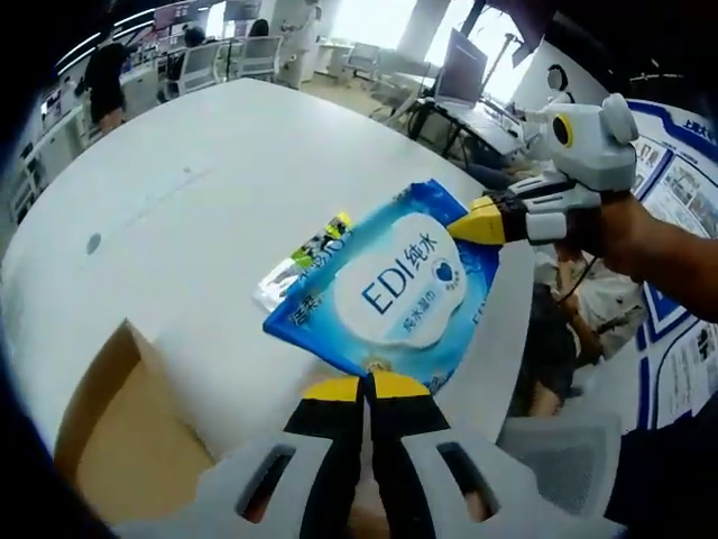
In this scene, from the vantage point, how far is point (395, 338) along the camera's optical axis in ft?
0.410

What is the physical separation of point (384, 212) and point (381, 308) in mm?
68

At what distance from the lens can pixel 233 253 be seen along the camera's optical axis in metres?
0.245

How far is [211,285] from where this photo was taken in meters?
0.216

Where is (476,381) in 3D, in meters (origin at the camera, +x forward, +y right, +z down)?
(0.238, 0.129, 0.136)

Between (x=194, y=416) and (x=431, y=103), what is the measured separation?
77.8 cm

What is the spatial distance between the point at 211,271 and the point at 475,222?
0.267 m

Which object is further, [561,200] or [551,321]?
[551,321]

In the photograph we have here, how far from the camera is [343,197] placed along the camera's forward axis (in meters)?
0.346

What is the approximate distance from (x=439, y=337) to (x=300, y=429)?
10.2 cm

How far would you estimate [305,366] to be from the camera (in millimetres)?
203

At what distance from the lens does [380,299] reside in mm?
131

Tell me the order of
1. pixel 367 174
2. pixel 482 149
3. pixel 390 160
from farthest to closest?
pixel 482 149 → pixel 390 160 → pixel 367 174

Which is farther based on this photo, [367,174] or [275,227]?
[367,174]

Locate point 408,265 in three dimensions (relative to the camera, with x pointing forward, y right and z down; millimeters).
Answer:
(148, 26, -1)

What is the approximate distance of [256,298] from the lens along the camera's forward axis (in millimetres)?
225

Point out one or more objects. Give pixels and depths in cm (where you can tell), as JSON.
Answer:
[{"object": "white table", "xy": [192, 146], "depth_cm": 33.2}, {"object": "open cardboard shoe box", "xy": [107, 434]}]

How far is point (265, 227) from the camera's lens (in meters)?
0.277
